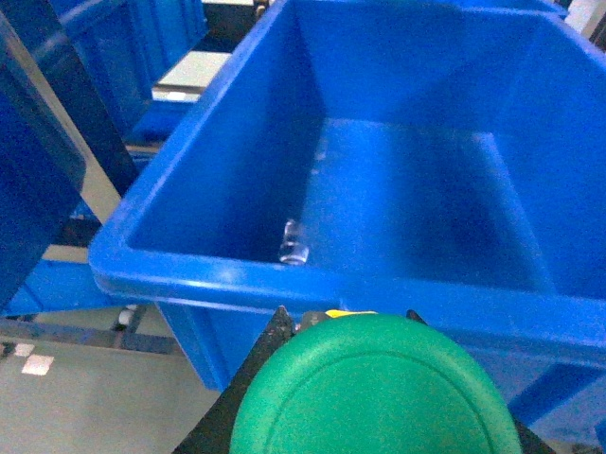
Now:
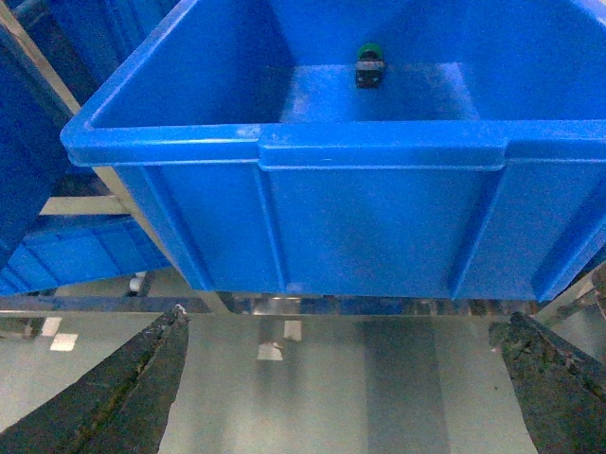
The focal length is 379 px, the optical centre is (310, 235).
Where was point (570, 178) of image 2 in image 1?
out of view
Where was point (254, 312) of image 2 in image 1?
hidden
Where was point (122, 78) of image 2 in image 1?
[164, 168]
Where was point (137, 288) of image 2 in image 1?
[127, 322]
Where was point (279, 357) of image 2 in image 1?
hidden
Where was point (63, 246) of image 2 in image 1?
[53, 273]
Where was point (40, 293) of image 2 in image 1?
[20, 318]
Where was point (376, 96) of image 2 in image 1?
[410, 163]
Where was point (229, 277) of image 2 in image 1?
hidden
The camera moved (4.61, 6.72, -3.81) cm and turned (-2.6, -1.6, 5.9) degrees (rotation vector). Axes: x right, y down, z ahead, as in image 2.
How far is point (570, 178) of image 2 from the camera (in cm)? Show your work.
Same point in image 1: out of view, so can't triangulate
Depth ≈ 20.2 cm
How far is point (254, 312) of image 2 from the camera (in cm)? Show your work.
Same point in image 1: hidden, so can't triangulate
Depth ≈ 81.0 cm
